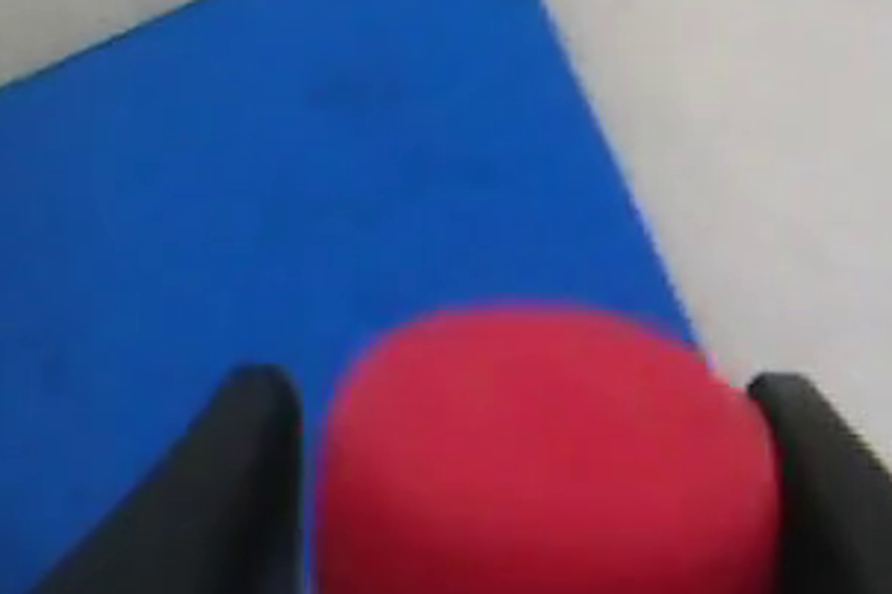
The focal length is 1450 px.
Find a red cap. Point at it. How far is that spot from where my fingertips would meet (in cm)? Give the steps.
Where the fingertips would meet: at (529, 477), depth ≈ 12.0 cm
Red cap: at (550, 492), depth ≈ 9.4 cm
Forward = object depth - fingertip depth = 9.4 - 12.0 = -2.6 cm
Right of the fingertips ≈ 0.2 cm
Down from the fingertips ≈ -0.6 cm
Total distance = √(forward² + right² + down²) = √((-2.6)² + 0.2² + (-0.6)²) = 2.7 cm
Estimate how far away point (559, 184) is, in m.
0.20
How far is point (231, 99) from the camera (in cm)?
19.5
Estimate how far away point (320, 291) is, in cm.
19.3
